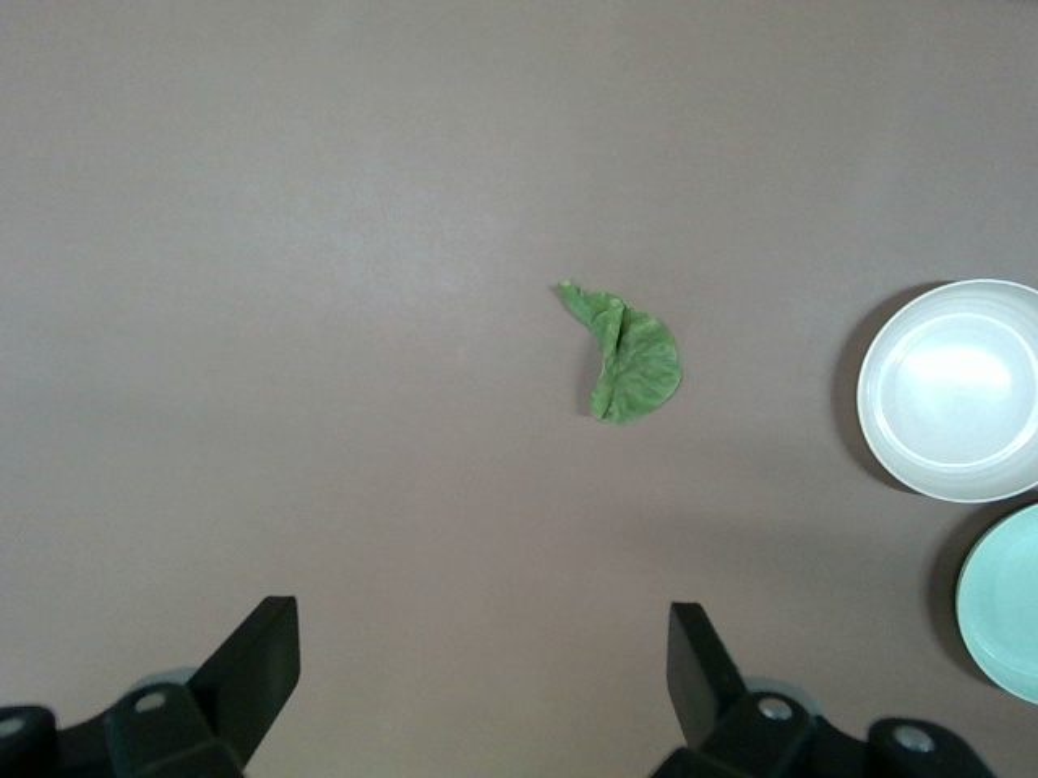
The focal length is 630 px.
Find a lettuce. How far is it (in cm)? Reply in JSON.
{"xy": [631, 359], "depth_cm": 58.9}
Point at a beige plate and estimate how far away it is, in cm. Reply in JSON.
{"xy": [956, 391], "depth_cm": 56.6}
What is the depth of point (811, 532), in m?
0.596
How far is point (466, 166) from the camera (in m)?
0.590
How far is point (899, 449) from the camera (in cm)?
57.0
